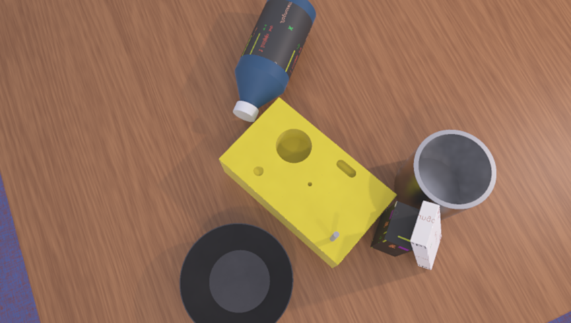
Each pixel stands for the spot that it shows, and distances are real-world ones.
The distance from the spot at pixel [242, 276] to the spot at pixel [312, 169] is 15.7 cm.
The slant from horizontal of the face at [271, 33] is 6 degrees.
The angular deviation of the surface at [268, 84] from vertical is 42 degrees.
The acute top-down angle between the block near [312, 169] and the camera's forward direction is 49 degrees.
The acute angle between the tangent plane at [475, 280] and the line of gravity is 90 degrees.
